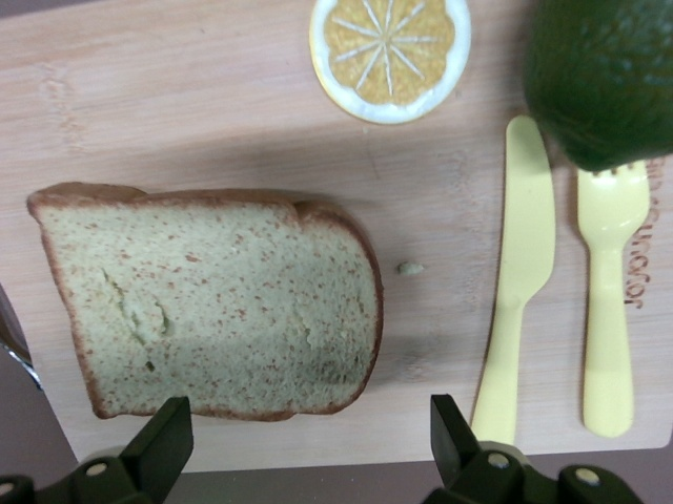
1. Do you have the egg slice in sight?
No.
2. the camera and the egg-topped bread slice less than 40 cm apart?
No egg-topped bread slice in this image.
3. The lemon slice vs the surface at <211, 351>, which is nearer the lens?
lemon slice
